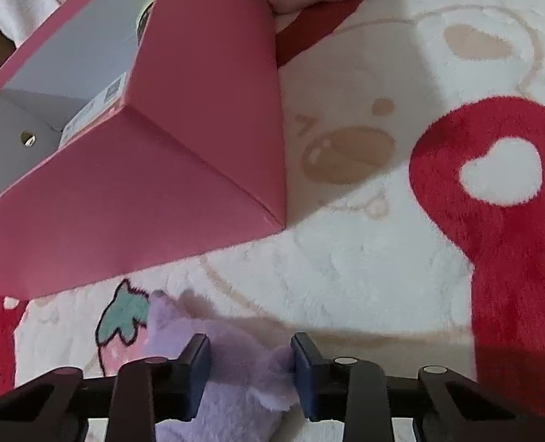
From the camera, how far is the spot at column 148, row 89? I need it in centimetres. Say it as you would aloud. Thirteen centimetres
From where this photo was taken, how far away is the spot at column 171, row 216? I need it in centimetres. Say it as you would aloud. Eighteen centimetres
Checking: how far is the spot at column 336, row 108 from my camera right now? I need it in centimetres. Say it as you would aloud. Twenty-two centimetres
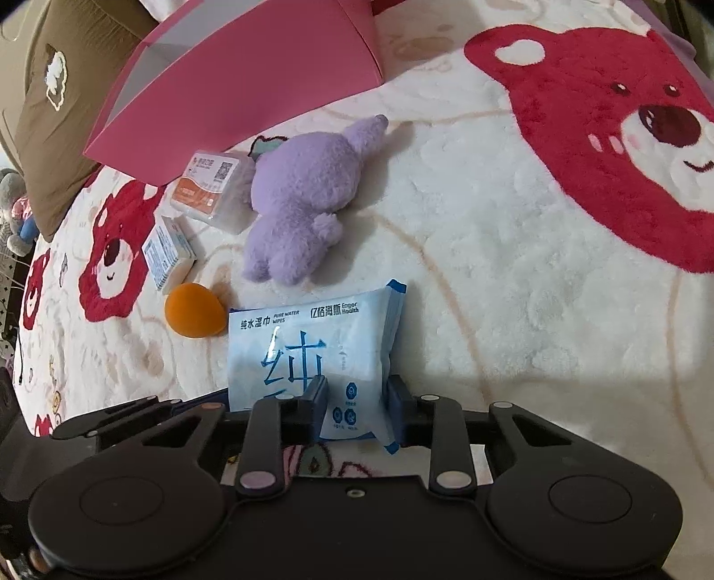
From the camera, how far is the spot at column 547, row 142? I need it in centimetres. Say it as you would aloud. Fourteen centimetres
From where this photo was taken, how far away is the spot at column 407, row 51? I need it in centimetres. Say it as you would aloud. Twenty centimetres
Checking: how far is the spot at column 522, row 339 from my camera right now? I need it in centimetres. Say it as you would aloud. Fourteen centimetres
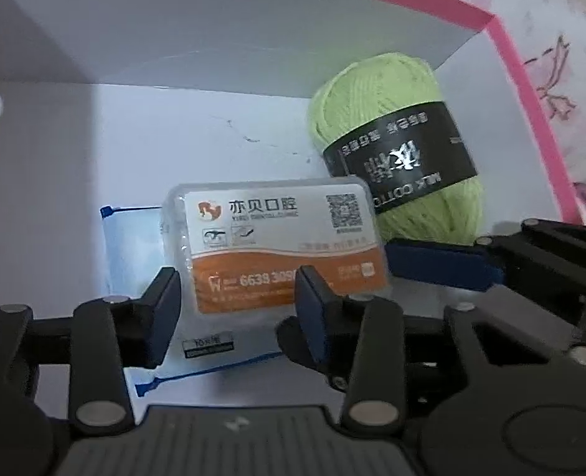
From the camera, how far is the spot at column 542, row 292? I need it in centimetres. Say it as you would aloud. Sixteen centimetres
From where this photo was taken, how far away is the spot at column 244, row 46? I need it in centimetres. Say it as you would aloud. Twenty-one centimetres
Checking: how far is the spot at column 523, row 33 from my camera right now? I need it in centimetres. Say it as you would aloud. Twenty-five centimetres
